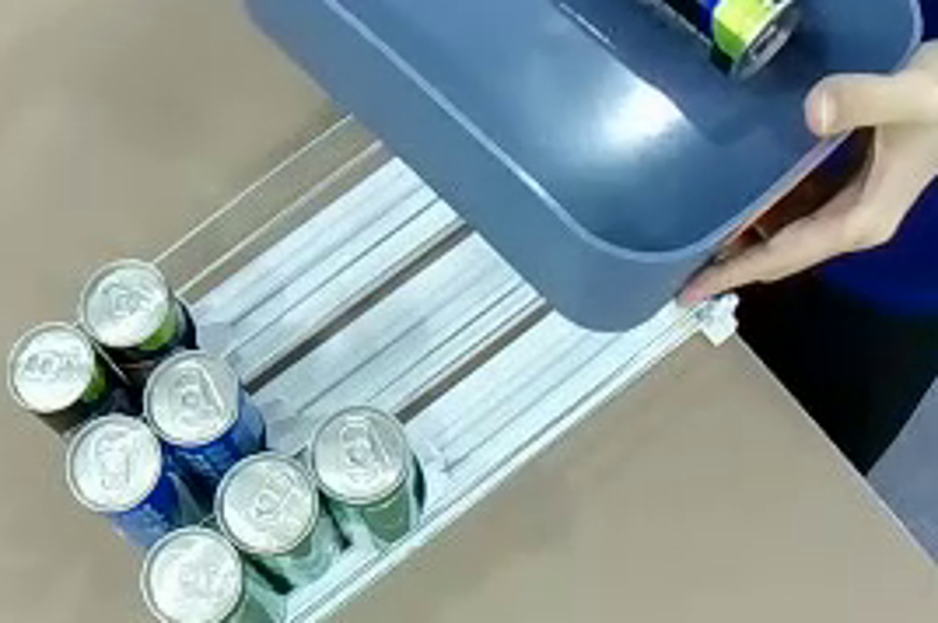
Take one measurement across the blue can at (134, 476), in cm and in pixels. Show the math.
Physical size ~ 4.8 cm
Endpoints: (86, 504), (166, 459)
Size in the image = sqrt((166 - 86)**2 + (504 - 459)**2) = 92 px
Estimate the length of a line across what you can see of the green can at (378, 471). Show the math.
Physical size ~ 4.7 cm
Endpoints: (326, 498), (411, 455)
Size in the image = sqrt((411 - 326)**2 + (498 - 455)**2) = 95 px
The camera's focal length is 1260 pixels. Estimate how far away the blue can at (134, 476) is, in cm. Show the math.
Distance = focal length * physical size / size in the image = 1260 * 4.8 / 92 = 65.7 cm
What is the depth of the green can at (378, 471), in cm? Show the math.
Distance = focal length * physical size / size in the image = 1260 * 4.7 / 95 = 62.3 cm
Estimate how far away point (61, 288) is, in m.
0.840
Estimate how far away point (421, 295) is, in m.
0.800
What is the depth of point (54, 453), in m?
0.802
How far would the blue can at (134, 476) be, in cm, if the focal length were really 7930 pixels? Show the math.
Distance = focal length * physical size / size in the image = 7930 * 4.8 / 92 = 413.7 cm
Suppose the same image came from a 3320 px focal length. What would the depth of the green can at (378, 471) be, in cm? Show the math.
Distance = focal length * physical size / size in the image = 3320 * 4.7 / 95 = 164.3 cm
